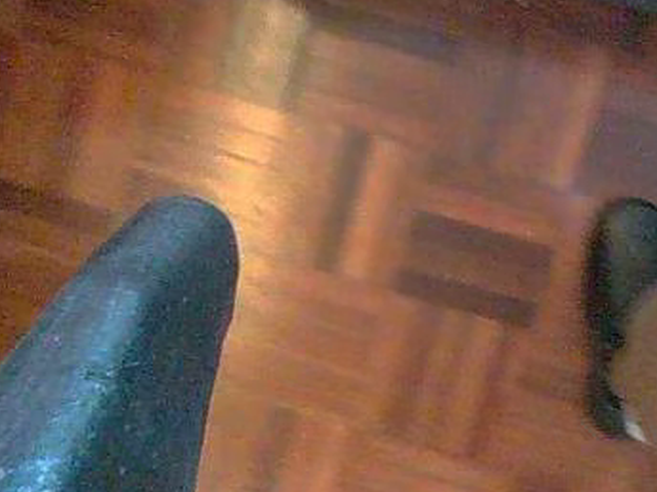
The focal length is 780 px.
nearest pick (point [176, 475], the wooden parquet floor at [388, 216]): point [176, 475]
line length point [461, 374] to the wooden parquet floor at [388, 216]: 155 mm
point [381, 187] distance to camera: 667 mm
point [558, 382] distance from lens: 665 mm
